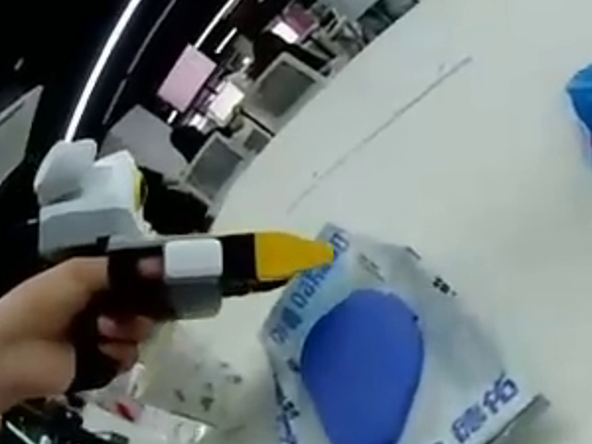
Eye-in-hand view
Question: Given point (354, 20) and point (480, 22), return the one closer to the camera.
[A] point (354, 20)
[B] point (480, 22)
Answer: B

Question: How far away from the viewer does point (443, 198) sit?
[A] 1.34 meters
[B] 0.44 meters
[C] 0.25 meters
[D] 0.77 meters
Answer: C

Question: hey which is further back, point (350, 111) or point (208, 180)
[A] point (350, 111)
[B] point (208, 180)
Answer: B

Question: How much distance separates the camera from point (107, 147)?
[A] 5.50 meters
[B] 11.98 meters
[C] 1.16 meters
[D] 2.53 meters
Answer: A

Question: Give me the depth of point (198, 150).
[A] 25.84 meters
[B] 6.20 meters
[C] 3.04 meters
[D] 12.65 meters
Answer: C

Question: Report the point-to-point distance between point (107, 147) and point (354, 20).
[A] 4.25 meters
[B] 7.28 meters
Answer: A

